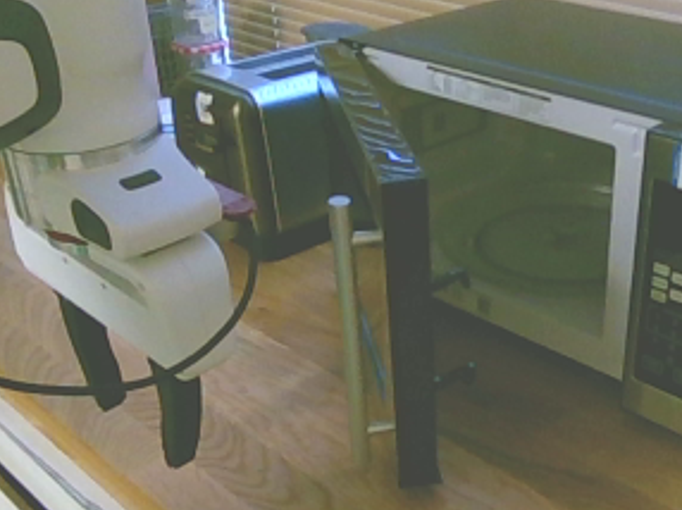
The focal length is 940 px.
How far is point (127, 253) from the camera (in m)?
0.482
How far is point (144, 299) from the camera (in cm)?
52.3
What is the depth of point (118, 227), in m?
0.477
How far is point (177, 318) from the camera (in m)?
0.504
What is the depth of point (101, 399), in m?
0.653
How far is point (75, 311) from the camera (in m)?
0.614
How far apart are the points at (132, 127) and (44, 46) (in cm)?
7.0
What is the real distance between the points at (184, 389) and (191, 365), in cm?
6.4
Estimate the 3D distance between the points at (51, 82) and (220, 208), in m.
0.105
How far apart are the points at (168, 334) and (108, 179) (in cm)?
8.7
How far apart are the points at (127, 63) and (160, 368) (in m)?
0.176
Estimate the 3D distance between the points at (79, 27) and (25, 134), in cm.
5.9
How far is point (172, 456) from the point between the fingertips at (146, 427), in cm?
5.1
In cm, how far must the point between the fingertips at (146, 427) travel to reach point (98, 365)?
5.3
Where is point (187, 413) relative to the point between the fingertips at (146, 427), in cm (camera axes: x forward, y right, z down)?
-5.0, 4.3, -1.5
